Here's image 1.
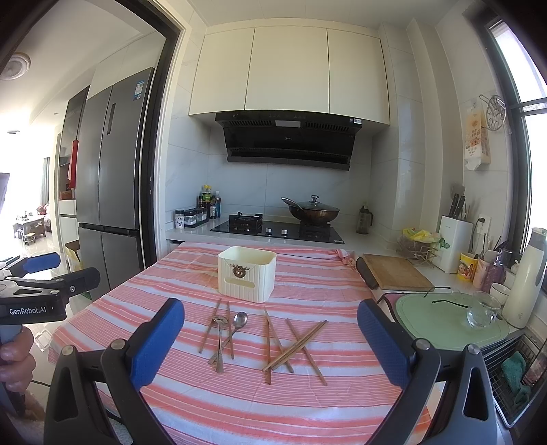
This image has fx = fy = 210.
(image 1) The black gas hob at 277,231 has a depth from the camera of 1236 millimeters.
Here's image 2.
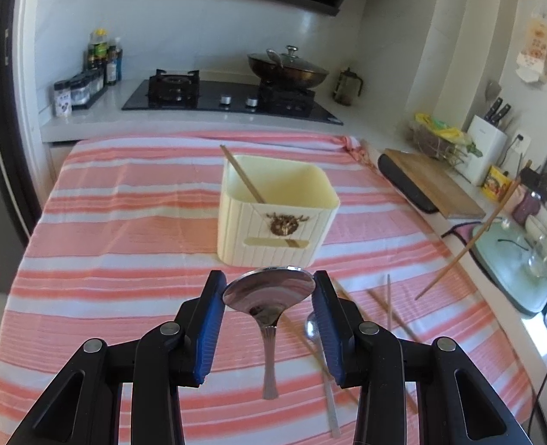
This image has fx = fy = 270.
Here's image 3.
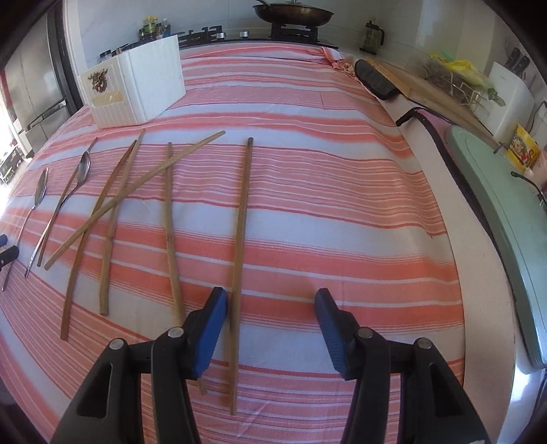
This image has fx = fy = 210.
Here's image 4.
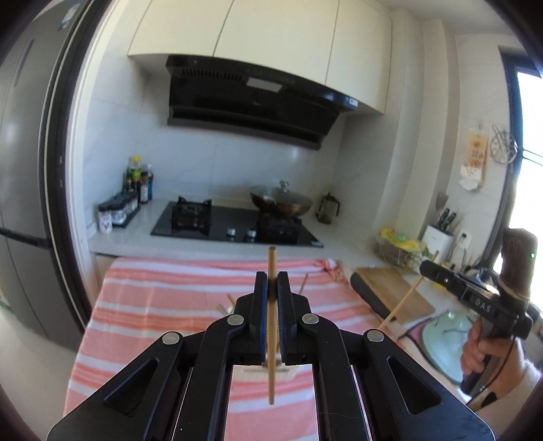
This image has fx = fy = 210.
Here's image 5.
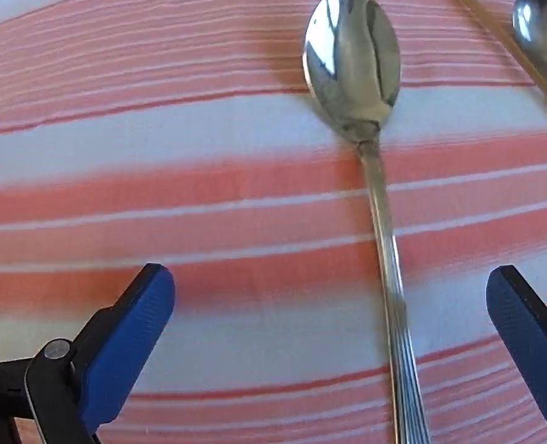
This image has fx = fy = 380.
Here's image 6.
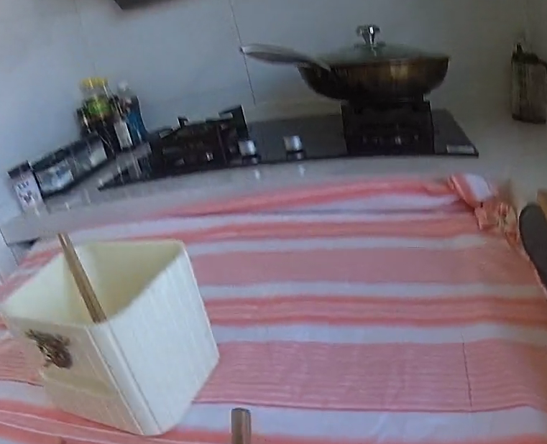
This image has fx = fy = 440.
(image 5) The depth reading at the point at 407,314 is 120 millimeters.
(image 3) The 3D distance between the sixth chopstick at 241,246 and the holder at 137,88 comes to 268 millimeters.
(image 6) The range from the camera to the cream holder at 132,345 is 303 millimeters.
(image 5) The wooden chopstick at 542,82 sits 143 millimeters from the camera.
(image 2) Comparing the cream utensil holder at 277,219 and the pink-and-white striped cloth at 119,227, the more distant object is the pink-and-white striped cloth.
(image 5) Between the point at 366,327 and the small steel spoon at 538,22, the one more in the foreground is the point at 366,327.
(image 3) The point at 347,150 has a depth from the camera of 197 millimeters.
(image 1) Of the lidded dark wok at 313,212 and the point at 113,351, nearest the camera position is the point at 113,351.
